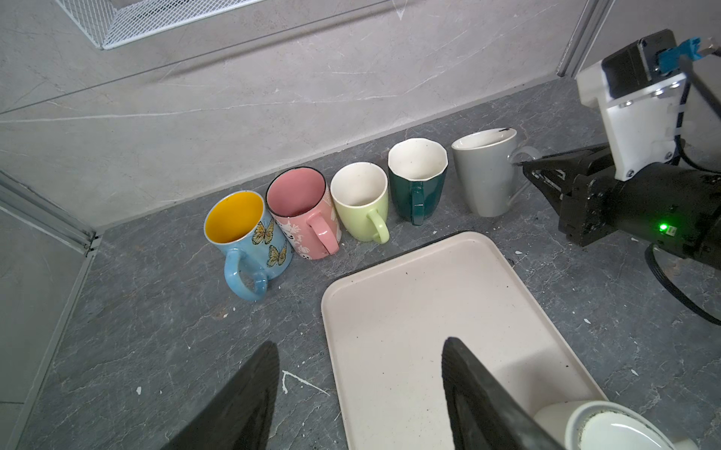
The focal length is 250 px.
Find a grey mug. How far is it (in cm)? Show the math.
Location: (486, 176)
Edges: (489, 129), (510, 205)
Size in pixels = √((510 − 489)² + (205 − 129)²) = 79 px
Real size ≈ 10.7 cm
Distance = focal length × real size ÷ size in pixels = 250 × 10.7 ÷ 79 = 33.9 cm
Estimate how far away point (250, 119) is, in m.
0.514
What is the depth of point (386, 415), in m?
0.285
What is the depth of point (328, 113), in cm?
55.0
